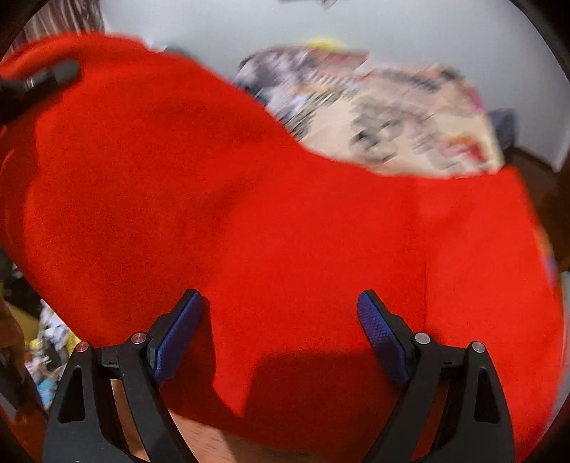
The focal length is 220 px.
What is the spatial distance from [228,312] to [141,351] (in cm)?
5.6

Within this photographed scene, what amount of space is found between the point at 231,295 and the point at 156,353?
0.194ft

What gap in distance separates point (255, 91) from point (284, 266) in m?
0.52

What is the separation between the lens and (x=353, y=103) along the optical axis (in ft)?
1.05

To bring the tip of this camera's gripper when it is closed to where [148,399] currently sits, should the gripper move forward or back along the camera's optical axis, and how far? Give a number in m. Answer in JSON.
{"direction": "back", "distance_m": 0.088}

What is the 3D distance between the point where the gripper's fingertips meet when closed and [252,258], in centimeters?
2.9

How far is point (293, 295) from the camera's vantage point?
117 mm

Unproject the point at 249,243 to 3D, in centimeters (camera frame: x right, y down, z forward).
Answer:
(-1.9, 0.6, 14.1)

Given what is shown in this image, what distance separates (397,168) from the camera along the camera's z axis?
0.750 feet

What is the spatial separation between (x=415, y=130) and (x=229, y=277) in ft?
1.06

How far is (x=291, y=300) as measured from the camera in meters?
0.12

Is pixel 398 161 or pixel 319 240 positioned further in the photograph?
pixel 398 161

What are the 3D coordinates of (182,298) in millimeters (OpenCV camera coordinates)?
(-48, 32, 100)

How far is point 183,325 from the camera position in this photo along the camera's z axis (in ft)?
0.28

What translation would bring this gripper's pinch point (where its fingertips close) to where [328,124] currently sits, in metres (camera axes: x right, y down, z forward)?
(0.078, -0.210, 0.177)

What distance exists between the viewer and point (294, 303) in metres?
0.11

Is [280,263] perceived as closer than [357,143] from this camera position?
Yes

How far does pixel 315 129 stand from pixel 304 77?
274 millimetres

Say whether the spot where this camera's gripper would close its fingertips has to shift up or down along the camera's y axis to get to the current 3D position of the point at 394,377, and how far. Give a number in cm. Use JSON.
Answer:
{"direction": "down", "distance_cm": 1.7}

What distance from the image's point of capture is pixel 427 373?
0.162ft

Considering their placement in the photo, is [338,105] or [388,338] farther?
[338,105]

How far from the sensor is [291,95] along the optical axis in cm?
42.5

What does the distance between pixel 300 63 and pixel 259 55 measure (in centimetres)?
14.9

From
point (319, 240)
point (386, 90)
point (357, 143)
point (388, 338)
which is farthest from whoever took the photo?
point (386, 90)

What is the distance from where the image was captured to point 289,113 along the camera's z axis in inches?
15.87

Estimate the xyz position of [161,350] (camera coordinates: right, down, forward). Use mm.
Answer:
(-44, 43, 66)

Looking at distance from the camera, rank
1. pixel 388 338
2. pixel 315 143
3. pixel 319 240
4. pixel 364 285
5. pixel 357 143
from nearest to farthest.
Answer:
pixel 388 338 < pixel 364 285 < pixel 319 240 < pixel 357 143 < pixel 315 143
